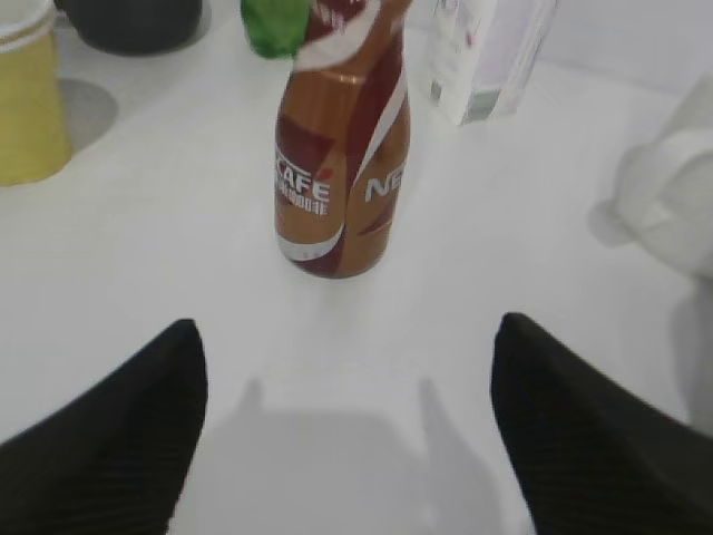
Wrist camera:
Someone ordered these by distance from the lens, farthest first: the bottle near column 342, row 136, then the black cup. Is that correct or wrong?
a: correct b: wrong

b

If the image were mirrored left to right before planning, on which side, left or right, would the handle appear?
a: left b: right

a

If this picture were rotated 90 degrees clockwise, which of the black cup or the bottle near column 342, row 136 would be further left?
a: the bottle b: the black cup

a

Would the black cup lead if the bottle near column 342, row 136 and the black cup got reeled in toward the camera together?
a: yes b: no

b

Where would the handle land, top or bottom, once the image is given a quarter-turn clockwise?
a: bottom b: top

a

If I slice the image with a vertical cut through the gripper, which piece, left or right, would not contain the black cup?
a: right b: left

a

